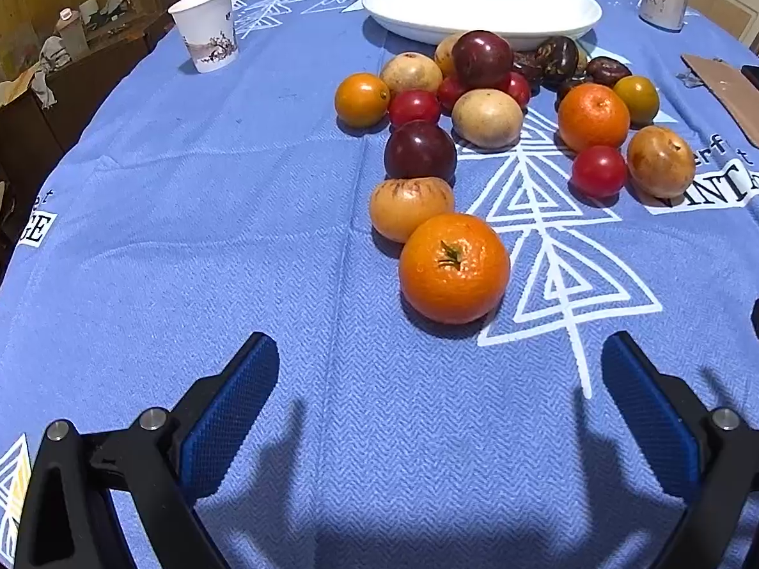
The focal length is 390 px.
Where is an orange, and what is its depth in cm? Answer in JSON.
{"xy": [453, 263], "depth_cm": 14.5}
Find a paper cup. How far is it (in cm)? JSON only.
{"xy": [201, 17], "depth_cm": 30.4}
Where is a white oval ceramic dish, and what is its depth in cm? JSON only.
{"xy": [429, 6], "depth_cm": 41.6}
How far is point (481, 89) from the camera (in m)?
0.24
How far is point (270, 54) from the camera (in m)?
0.36
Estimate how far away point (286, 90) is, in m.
0.31
